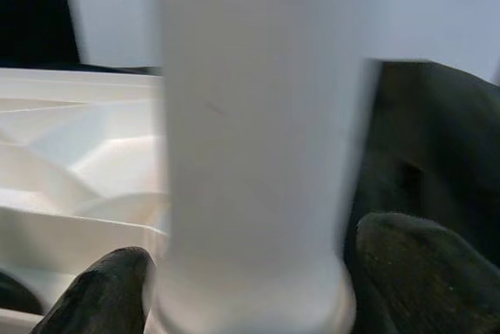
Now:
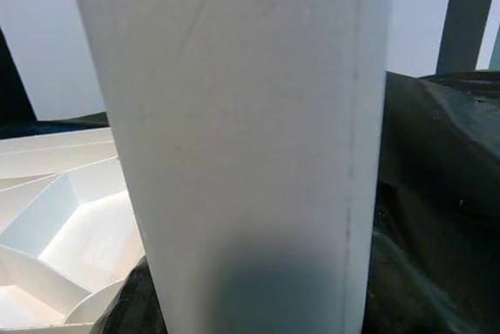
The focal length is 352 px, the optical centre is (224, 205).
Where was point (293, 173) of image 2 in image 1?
out of view
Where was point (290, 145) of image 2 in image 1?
out of view
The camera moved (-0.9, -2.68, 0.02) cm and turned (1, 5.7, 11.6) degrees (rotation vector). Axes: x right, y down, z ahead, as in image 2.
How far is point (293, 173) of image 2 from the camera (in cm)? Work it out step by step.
Same point in image 1: out of view, so can't triangulate
Depth by eye ≈ 4.9 cm
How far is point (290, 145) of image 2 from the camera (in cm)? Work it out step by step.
Same point in image 1: out of view, so can't triangulate
Depth by eye ≈ 4.8 cm
